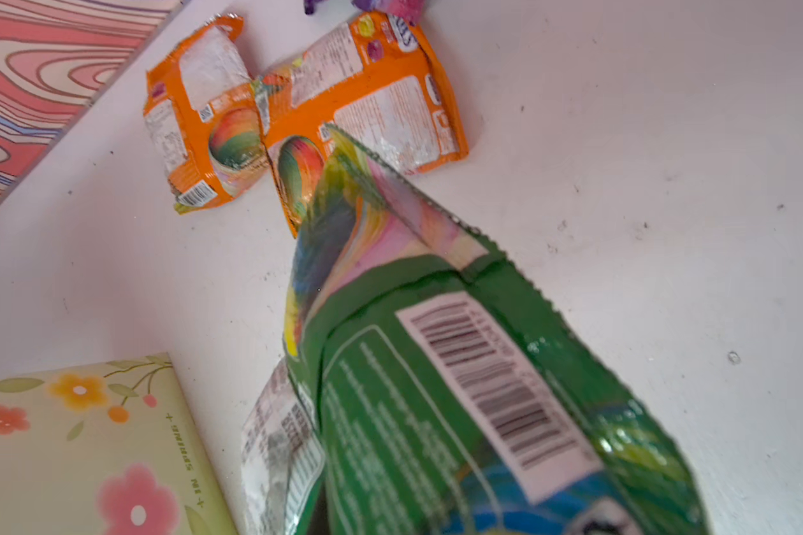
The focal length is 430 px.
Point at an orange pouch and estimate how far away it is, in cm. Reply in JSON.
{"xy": [368, 83], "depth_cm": 30.0}
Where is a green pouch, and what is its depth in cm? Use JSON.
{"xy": [440, 422], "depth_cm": 6.5}
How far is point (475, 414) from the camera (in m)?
0.064
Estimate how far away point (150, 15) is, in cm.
49.9
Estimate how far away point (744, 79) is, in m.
0.218
